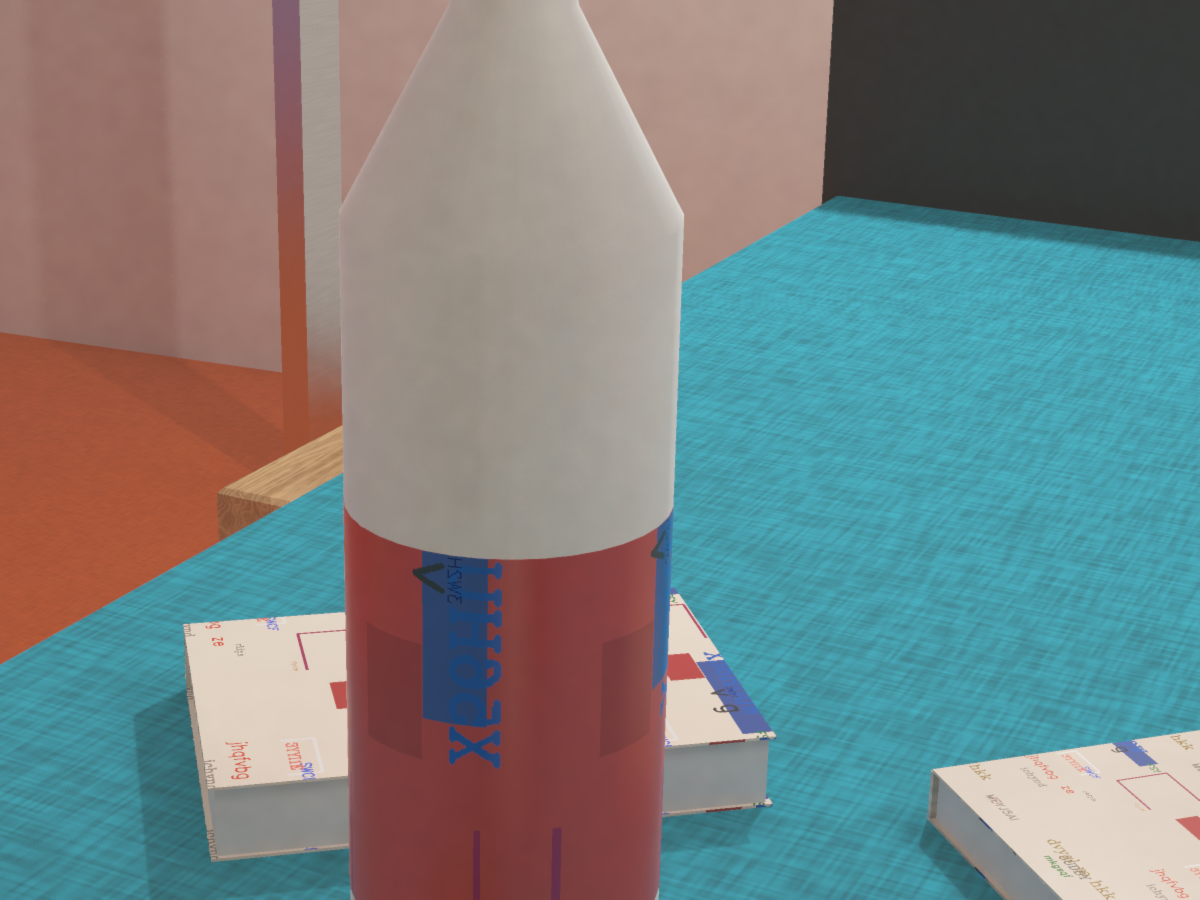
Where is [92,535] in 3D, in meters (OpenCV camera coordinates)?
(-0.634, 0.107, 2.727)

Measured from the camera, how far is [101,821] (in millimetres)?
724

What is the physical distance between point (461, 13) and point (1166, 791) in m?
0.36

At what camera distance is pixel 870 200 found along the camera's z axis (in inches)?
63.37

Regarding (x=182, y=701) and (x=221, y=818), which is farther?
(x=182, y=701)

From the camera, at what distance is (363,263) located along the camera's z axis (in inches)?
21.05

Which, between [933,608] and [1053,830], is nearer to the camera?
[1053,830]

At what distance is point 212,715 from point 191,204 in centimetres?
268.2

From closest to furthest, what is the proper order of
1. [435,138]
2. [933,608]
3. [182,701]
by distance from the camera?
[435,138] < [182,701] < [933,608]

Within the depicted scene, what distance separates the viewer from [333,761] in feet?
2.33

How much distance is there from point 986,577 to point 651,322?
1.429ft

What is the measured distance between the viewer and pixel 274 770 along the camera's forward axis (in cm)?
70.4

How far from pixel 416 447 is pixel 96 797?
0.27m

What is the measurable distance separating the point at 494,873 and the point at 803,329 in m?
0.75

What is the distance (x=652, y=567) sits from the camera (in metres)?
0.57

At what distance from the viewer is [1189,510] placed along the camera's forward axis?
3.348 feet

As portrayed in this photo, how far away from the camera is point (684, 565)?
94.3cm

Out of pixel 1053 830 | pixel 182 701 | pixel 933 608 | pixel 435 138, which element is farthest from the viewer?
pixel 933 608

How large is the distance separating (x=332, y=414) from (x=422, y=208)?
238.2 cm

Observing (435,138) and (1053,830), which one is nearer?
(435,138)

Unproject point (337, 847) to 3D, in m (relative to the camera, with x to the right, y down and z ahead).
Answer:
(-0.085, 0.129, 0.710)

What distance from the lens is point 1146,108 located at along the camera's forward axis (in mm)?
1503

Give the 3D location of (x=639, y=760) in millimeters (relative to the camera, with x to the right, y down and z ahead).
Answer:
(11, 83, 582)
